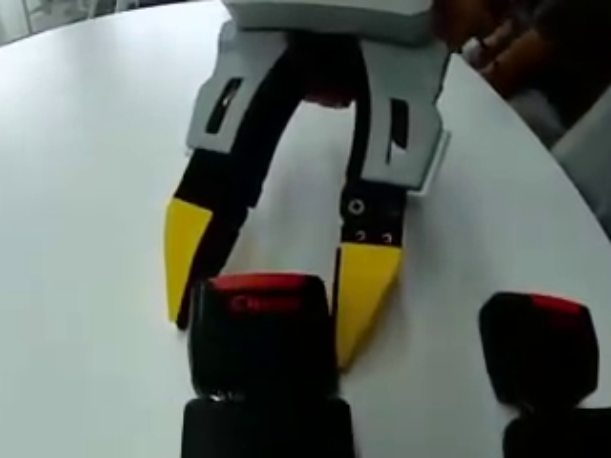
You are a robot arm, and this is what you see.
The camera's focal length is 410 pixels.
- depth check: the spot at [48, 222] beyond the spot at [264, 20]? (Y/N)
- Y
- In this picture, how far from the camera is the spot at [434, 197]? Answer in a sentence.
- Looking through the camera, the spot at [434, 197] is about 22.8 cm away.
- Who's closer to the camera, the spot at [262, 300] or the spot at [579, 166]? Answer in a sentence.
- In this photo, of the spot at [262, 300] and the spot at [579, 166], the one closer to the camera is the spot at [262, 300].
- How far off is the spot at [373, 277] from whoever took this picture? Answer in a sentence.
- Relative to the camera, the spot at [373, 277] sits at a depth of 13.6 cm.
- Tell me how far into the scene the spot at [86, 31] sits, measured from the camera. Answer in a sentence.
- From the lens, the spot at [86, 31] is about 50.0 cm away.
